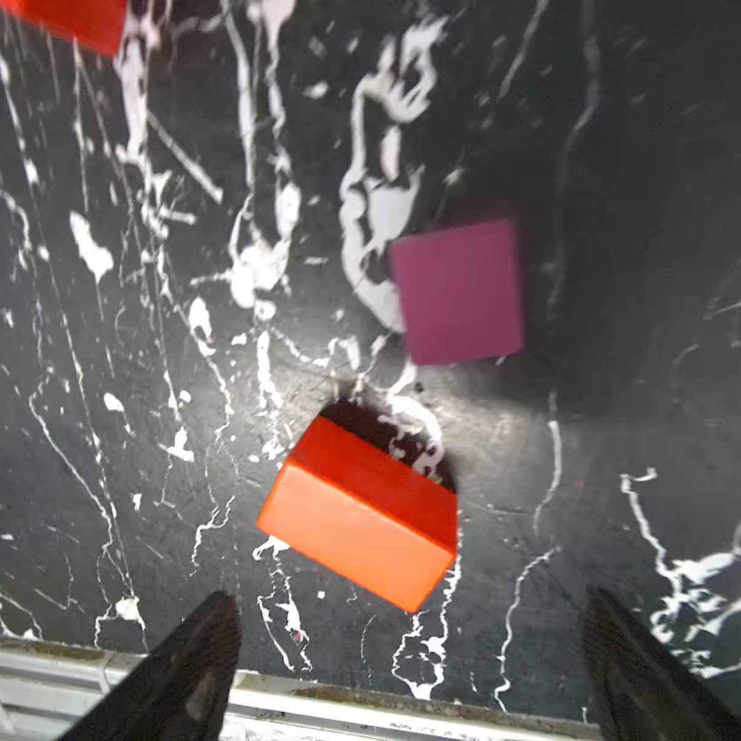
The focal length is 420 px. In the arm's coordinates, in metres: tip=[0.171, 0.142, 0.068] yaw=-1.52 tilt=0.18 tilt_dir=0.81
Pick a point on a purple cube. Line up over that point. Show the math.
Purple cube: pixel (455, 268)
Where the gripper would land: (450, 468)
Gap right in the picture ≈ 0.001 m
Gap up in the picture ≈ 0.069 m
Picture right, in the arm's axes = (cos(yaw), sin(yaw)) = (cos(-1.52), sin(-1.52)) = (0.051, -0.999)
Picture up, in the arm's axes = (-sin(yaw), cos(yaw)) = (0.999, 0.051)
Move = gap right × picture right + gap up × picture up = 0.001 × (0.051, -0.999) + 0.069 × (0.999, 0.051) = (0.069, 0.003) m
Goal = tip + move = (0.171, 0.142) + (0.069, 0.003) = (0.240, 0.145) m
Length of the move = √(0.069² + 0.003²) = 0.069 m
Lined up to begin with (within 0.02 m)? 0.069 ≥ 0.02, so no
